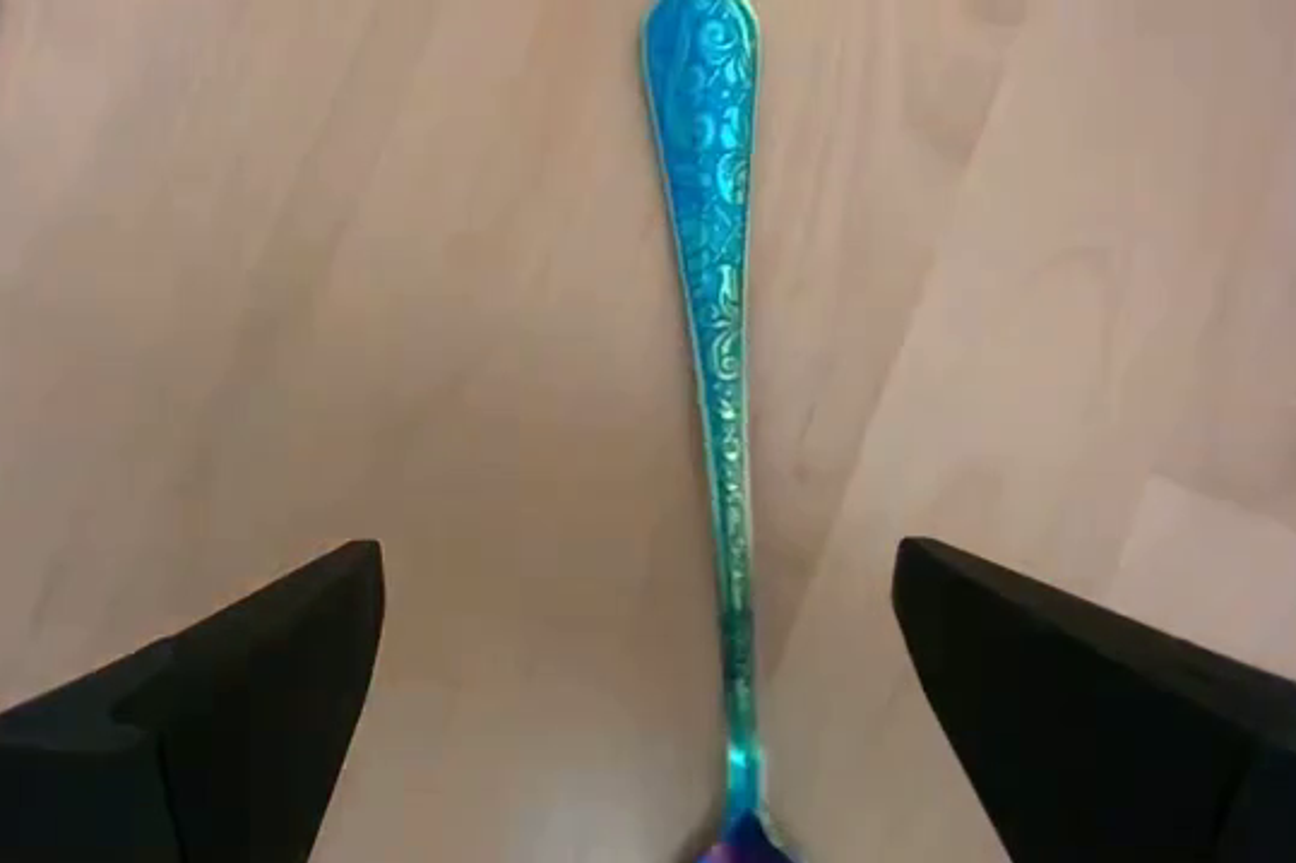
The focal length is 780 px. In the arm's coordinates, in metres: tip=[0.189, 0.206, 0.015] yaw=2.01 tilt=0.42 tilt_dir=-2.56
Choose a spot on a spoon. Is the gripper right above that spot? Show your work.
Spoon: pixel (693, 63)
Going straight down, the gripper lands at: (633, 554)
Offset right in the picture ≈ 0.010 m
Offset up in the picture ≈ 0.080 m
Picture right, in the arm's axes = (cos(yaw), sin(yaw)) = (cos(2.01), sin(2.01)) = (-0.425, 0.905)
Picture up, in the arm's axes = (-sin(yaw), cos(yaw)) = (-0.905, -0.425)
Move = offset right × picture right + offset up × picture up = 0.010 × (-0.425, 0.905) + 0.080 × (-0.905, -0.425) = (-0.077, -0.025) m
New position = tip + move = (0.189, 0.206) + (-0.077, -0.025) = (0.112, 0.181) m
Length of the move = √((-0.077)² + (-0.025)²) = 0.081 m
Lined up (within 0.02 m)? 0.081 ≥ 0.02, so no
